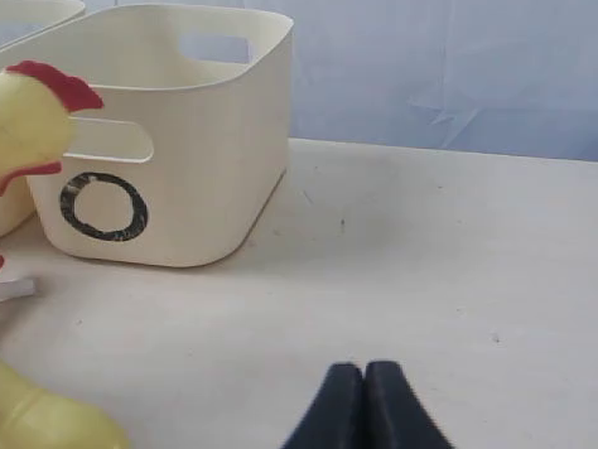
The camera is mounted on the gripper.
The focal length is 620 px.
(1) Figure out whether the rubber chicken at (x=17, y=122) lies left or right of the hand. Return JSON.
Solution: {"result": "left"}
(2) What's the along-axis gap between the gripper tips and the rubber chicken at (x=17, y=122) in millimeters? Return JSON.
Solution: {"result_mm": 206}
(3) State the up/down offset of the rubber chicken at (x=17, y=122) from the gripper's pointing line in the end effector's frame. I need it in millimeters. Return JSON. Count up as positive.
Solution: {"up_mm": 20}
